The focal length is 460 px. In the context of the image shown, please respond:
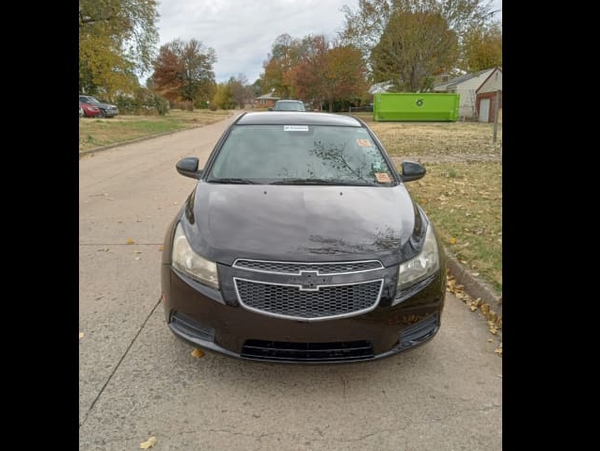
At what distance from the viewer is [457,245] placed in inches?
196

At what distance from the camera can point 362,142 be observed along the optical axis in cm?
423

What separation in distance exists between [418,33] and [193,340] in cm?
3614

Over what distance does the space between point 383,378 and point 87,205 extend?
253 inches

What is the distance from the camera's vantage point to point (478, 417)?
2440 millimetres

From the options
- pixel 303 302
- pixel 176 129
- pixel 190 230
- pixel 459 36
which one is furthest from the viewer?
pixel 459 36

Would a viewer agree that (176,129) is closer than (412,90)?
Yes

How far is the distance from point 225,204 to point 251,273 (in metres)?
0.77

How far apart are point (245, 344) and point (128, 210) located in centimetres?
542

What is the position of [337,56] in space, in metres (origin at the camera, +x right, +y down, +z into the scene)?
(3.65, -16.58, 45.29)

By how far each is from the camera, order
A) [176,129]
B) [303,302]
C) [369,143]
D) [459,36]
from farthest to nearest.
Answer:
[459,36] > [176,129] > [369,143] > [303,302]

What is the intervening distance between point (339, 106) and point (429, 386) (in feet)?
169

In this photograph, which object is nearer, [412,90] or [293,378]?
[293,378]

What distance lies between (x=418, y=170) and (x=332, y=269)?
1.91 metres

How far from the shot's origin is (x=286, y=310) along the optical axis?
95.2 inches

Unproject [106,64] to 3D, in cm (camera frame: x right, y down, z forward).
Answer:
(-965, -802, 2270)

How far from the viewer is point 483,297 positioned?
12.7 feet

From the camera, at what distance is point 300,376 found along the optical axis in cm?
275

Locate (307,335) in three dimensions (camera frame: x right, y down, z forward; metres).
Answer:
(0.04, 0.58, 2.41)

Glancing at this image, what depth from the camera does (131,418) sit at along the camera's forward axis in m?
2.38

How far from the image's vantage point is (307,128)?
433 centimetres

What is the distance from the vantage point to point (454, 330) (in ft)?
11.1

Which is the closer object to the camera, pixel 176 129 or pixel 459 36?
pixel 176 129
